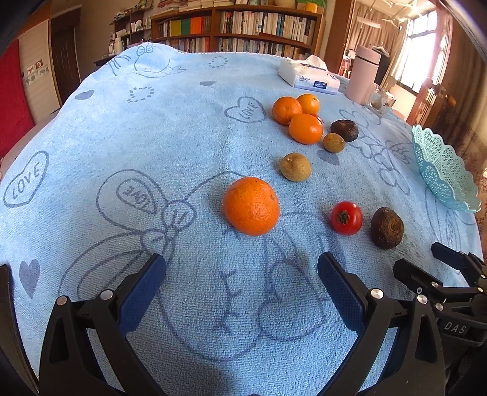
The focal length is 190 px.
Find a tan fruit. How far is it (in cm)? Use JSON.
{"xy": [295, 165], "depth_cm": 15.4}
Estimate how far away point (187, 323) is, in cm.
8.8
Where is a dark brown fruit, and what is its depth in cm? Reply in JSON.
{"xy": [388, 226], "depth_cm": 12.5}
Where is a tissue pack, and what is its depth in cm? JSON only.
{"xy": [310, 75], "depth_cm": 31.3}
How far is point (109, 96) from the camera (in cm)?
20.6
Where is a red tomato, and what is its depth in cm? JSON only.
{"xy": [345, 217], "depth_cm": 12.4}
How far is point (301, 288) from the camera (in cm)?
10.6
